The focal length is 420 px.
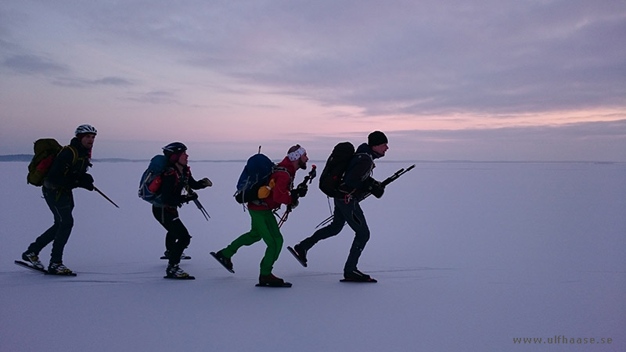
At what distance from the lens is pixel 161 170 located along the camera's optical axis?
518cm

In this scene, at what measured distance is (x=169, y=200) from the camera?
514 cm

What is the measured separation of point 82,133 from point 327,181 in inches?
126

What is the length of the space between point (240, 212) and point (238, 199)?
7245 millimetres

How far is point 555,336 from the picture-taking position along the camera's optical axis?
3.72 metres

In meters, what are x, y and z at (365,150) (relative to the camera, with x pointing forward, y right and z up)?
(5.39, 0.67, 0.33)

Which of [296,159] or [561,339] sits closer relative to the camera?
[561,339]

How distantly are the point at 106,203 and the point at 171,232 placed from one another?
9.74m

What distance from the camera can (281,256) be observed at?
691 centimetres

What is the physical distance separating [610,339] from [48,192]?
20.9 ft

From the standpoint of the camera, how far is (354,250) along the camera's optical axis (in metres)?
5.40

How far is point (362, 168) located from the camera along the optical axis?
5.26 meters

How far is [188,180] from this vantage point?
5.83 meters

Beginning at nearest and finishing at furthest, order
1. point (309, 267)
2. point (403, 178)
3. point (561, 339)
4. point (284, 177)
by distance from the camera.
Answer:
1. point (561, 339)
2. point (284, 177)
3. point (309, 267)
4. point (403, 178)

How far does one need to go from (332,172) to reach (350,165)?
245 millimetres

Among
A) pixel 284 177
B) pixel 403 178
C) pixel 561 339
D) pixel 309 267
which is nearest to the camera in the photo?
pixel 561 339

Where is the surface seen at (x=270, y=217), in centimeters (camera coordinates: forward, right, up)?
(521, -53, -51)

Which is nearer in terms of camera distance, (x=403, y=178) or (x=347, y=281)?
(x=347, y=281)

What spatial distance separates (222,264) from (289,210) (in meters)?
1.12

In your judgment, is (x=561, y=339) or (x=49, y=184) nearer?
(x=561, y=339)

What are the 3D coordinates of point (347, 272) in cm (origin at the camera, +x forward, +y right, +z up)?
(539, 44, -124)

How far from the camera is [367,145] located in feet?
17.8

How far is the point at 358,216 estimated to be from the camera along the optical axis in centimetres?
544
